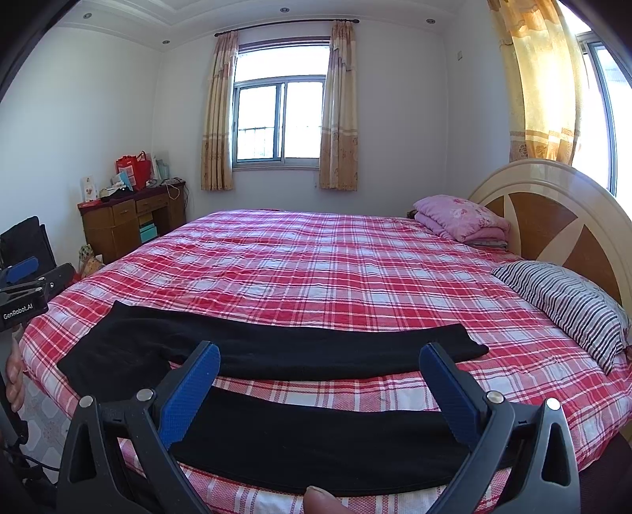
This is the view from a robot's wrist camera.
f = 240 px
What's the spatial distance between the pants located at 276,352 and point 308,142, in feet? Around 7.3 ft.
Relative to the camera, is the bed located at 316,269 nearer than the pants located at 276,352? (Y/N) N.
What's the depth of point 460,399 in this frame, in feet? Roughly 0.2 ft.
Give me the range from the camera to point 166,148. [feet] Roughly 7.0 ft.
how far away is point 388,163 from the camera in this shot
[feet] Close to 6.7 ft.
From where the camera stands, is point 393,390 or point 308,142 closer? Point 393,390, it seems.
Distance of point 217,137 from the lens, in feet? That's 6.6 ft.
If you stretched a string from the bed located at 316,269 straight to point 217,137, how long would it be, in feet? It comes to 7.0 ft.
